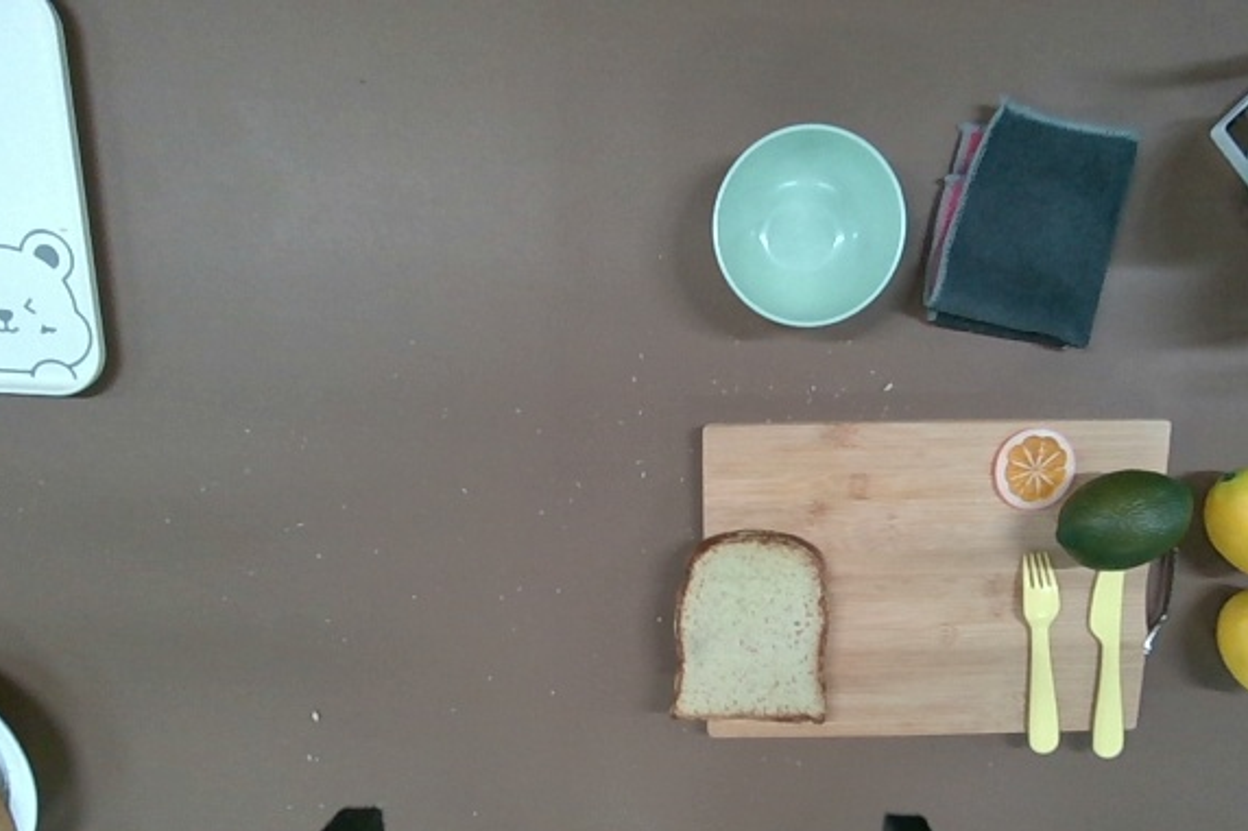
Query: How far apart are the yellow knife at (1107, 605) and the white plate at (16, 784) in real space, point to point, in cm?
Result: 83.7 cm.
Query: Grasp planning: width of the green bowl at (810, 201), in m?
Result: 0.119 m.
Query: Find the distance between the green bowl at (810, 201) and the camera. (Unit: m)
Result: 0.554 m.
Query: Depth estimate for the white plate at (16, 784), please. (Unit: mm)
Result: 646 mm.
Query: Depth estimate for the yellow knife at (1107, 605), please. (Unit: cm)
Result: 61.1 cm.
